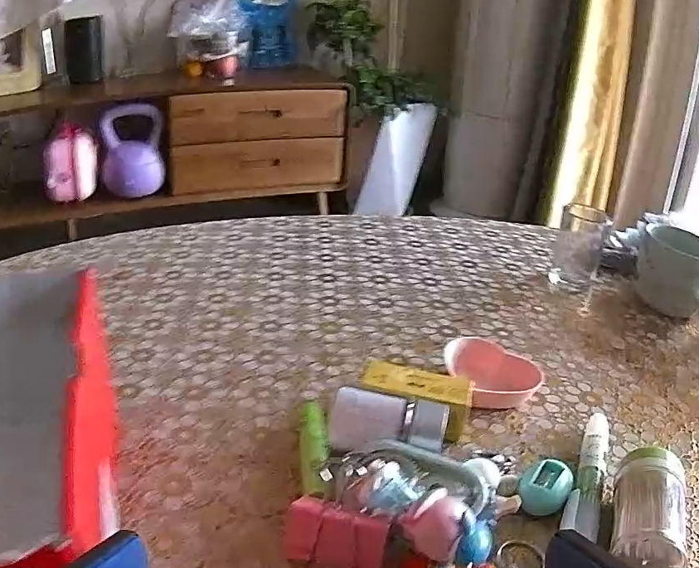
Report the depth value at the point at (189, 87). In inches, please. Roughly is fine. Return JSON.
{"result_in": 65}
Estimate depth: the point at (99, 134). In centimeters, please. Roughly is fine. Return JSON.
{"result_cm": 165}
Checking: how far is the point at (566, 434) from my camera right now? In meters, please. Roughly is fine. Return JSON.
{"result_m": 0.41}
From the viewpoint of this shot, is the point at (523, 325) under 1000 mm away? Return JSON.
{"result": true}
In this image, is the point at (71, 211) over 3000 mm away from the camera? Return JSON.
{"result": false}
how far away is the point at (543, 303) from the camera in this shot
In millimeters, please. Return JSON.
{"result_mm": 581}
